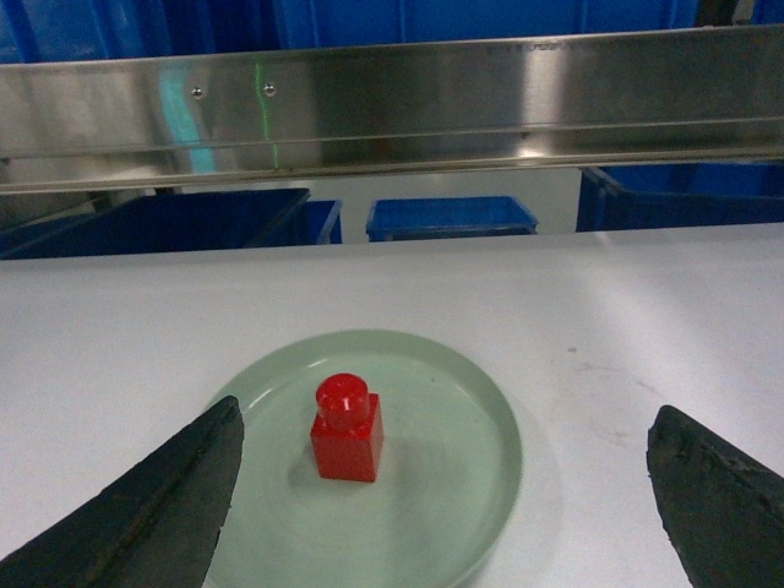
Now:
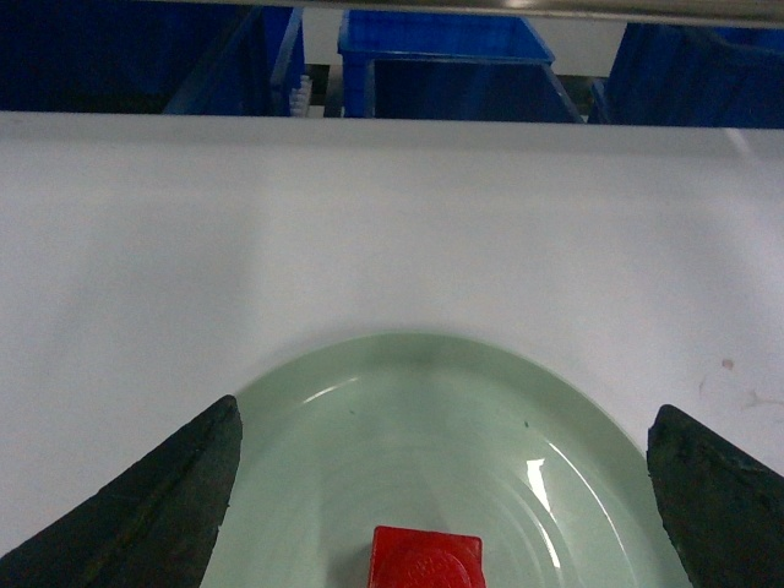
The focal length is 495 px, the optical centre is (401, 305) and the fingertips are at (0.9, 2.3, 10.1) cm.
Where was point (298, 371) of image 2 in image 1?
[295, 351]
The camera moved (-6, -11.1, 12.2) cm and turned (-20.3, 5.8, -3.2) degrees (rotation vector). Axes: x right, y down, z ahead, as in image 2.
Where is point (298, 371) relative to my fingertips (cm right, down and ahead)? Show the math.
Same point in image 1: (295, 351)
Lens distortion: small
Without the rotation = (295, 351) rotated by (20.3, -5.8, 3.2) degrees = (239, 163)
Parallax in y = 163 - 371 = -208 px
Pixels from centre = 163 - 305 = -142 px
Depth = (focal length · move down - pixels from centre · move ahead) / parallax = (495 · (-11.1) - (-142) · 12.2) / (-208) = (-5494.5 - (-1732.4)) / (-208) = -3762.1 / (-208) = 18.1 cm
Right of the camera = (x - centre x) · depth / focal length = (298 - 401) · 18.1 / 495 = -3.8 cm
Down from the camera = (y - centre y) · depth / focal length = (371 - 305) · 18.1 / 495 = 2.4 cm
Offset = (right, down, depth) - fingertips = (-3.8, 2.4, 18.1) - (0.9, 2.3, 10.1) = (-4.7, 0.1, 8.0) cm
If I closed now, would that point be between the fingertips? no
